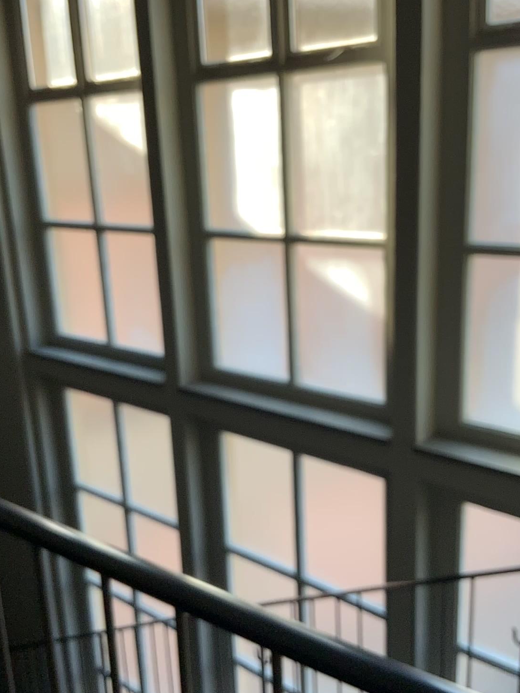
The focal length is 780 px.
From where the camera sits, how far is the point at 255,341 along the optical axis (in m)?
4.56

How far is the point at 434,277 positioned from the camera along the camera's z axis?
354 cm

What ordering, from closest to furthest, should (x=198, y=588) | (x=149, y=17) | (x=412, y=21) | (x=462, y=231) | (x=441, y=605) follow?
(x=198, y=588) → (x=412, y=21) → (x=462, y=231) → (x=441, y=605) → (x=149, y=17)

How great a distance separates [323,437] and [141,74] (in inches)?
88.9

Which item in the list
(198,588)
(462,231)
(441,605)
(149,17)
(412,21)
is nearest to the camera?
(198,588)

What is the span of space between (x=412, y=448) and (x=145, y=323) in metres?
2.01

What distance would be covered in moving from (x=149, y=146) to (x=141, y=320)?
1094 mm

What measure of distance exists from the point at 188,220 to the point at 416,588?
2.37 m

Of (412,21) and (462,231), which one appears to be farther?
(462,231)

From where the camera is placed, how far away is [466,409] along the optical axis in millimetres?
3752

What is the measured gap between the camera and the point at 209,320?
4735 mm

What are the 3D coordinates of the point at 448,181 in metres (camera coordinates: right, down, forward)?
(0.83, -0.72, 3.43)

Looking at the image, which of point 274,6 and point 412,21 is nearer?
point 412,21

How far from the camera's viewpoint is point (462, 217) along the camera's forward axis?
3.48 m

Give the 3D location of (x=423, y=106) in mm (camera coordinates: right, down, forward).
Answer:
(698, -1023, 3344)

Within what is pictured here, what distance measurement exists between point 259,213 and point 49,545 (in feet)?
11.3

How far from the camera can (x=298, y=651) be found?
817 millimetres

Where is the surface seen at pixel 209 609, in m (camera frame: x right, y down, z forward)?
(-0.06, 0.31, 0.89)

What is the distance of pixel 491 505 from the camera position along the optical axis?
3464 mm

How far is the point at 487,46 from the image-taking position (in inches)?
125

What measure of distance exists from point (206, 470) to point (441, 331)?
1962 mm

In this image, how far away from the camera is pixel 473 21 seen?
321 cm
